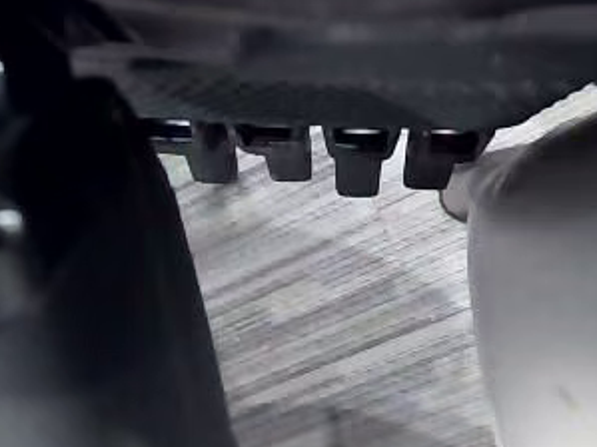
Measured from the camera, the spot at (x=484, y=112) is 0.076 metres away.
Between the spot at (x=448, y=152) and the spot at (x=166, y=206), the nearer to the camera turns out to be the spot at (x=166, y=206).
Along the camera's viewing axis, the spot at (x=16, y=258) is 0.056 metres out.
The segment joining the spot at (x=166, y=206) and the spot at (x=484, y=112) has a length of 0.042 metres.
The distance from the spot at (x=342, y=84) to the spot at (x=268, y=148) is 0.050 metres.
